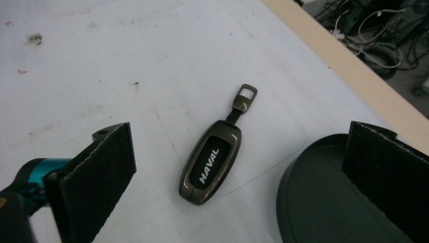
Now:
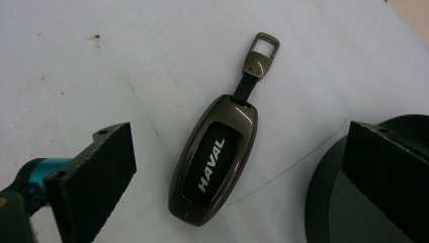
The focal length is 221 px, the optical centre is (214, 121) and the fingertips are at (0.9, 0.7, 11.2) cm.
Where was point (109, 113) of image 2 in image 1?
[141, 131]
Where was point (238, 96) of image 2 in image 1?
[228, 121]
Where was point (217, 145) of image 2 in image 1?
[214, 153]
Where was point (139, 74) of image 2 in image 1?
[162, 107]
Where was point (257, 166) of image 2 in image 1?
[241, 170]
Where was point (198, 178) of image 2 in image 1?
[200, 173]
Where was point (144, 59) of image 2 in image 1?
[166, 98]
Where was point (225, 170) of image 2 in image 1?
[218, 168]
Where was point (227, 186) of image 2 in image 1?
[219, 178]
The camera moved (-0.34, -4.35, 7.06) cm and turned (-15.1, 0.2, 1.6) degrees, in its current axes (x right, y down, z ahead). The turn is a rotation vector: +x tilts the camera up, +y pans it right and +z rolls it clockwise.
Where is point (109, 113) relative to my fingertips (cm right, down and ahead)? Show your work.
Same point in image 1: (141, 131)
Lens distortion: small
With the camera's turn undone = (141, 131) rotated by (15.1, -0.2, -1.6) degrees = (138, 74)
Shift in y = 74 - 113 = -39 px
Pixels from centre = 74 - 121 = -47 px
Depth = (focal length * move down - pixels from centre * move ahead) / shift = (221 * (-4.35) - (-47) * 7.06) / (-39) = (-961.35 - (-331.82)) / (-39) = -629.53 / (-39) = 16.1 cm
Right of the camera = (x - centre x) * depth / focal length = (109 - 214) * 16.1 / 221 = -7.6 cm
Down from the camera = (y - centre y) * depth / focal length = (113 - 121) * 16.1 / 221 = -0.6 cm
Offset = (right, down, depth) - fingertips = (-7.6, -0.6, 16.1) - (0.9, 0.7, 11.2) = (-8.5, -1.3, 4.9) cm
Between the fingers? no
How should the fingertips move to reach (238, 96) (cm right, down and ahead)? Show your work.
Same point in image 1: (228, 121)
Lens distortion: small
With the camera's turn undone = (228, 121) rotated by (15.1, -0.2, -1.6) degrees = (227, 61)
Shift in y = 61 - 96 = -35 px
Pixels from centre = 61 - 121 = -60 px
Depth = (focal length * move down - pixels from centre * move ahead) / shift = (221 * (-4.35) - (-60) * 7.06) / (-35) = (-961.35 - (-423.6)) / (-35) = -537.75 / (-35) = 15.4 cm
Right of the camera = (x - centre x) * depth / focal length = (238 - 214) * 15.4 / 221 = 1.7 cm
Down from the camera = (y - centre y) * depth / focal length = (96 - 121) * 15.4 / 221 = -1.7 cm
Offset = (right, down, depth) - fingertips = (1.7, -1.7, 15.4) - (0.9, 0.7, 11.2) = (0.8, -2.4, 4.2) cm
Between the fingers? no
